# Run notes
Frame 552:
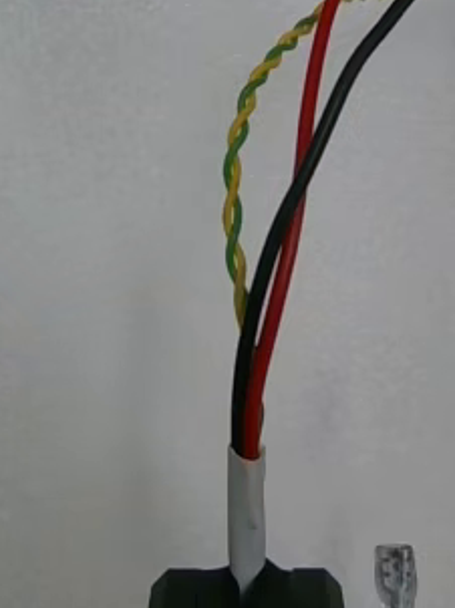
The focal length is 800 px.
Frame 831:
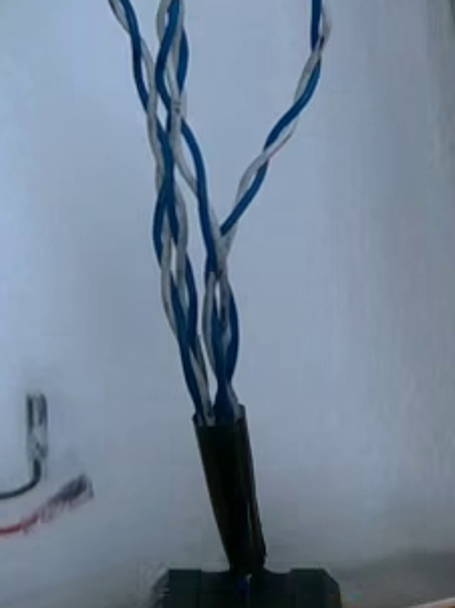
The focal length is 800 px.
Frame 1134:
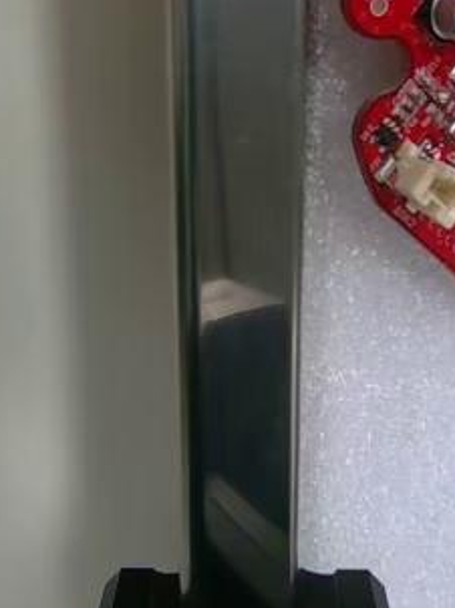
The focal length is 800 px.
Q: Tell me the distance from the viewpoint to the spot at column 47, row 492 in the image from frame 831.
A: 23.4 cm.
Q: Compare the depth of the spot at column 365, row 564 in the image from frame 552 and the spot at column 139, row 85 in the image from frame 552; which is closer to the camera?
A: The spot at column 139, row 85 in the image from frame 552.
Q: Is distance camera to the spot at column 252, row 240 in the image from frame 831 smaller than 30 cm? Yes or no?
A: Yes.
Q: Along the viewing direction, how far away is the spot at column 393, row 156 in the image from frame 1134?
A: 11.9 cm.
